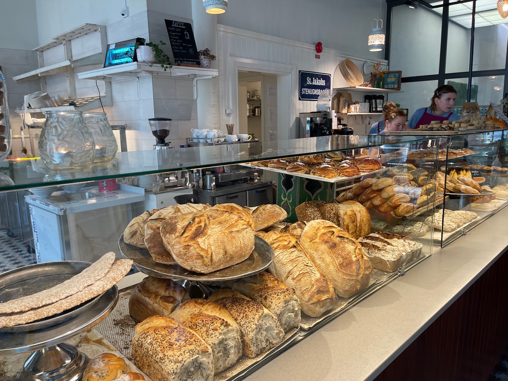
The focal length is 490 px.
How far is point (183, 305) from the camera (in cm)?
131.2
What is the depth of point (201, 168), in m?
1.308
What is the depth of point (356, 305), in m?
1.655
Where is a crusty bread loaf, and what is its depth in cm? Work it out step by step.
Position in the image: (209, 237)
Edges: (163, 243), (254, 231)
Size in pixels = √((254 - 163)² + (243 - 231)²) = 92 px
Real size ≈ 24.0 cm
Distance from the camera = focal length × real size / size in pixels = 490 × 24.0 / 92 = 127.8 cm
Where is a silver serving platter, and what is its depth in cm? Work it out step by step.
Position in the image: (219, 275)
Edges: (120, 251), (269, 265)
Size in pixels = √((269 - 120)² + (265 - 251)²) = 150 px
Real size ≈ 39.6 cm
Distance from the camera = focal length × real size / size in pixels = 490 × 39.6 / 150 = 129.4 cm
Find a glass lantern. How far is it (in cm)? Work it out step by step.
Position in the image: (66, 141)
Edges: (56, 111), (75, 168)
Size in pixels = √((75 - 56)² + (168 - 111)²) = 60 px
Real size ≈ 15.4 cm
Distance from the camera = focal length × real size / size in pixels = 490 × 15.4 / 60 = 125.8 cm
